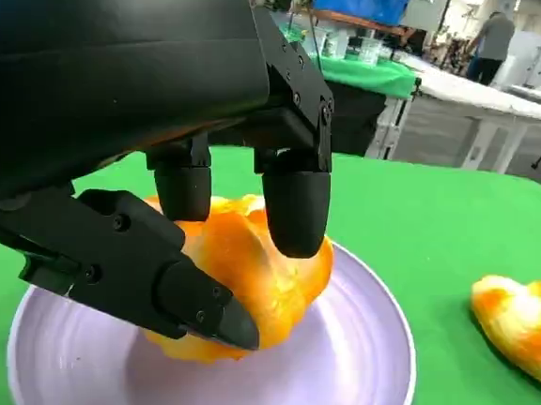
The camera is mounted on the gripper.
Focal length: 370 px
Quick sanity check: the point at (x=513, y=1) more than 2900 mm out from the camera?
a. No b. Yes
b
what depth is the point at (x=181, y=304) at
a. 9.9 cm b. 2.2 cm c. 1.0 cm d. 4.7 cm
a
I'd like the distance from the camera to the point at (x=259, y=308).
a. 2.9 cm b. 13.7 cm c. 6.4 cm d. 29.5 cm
b
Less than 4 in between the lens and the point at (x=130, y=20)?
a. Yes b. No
a
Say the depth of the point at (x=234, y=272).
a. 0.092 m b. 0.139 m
b
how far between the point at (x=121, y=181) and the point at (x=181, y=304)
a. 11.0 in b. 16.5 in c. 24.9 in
a
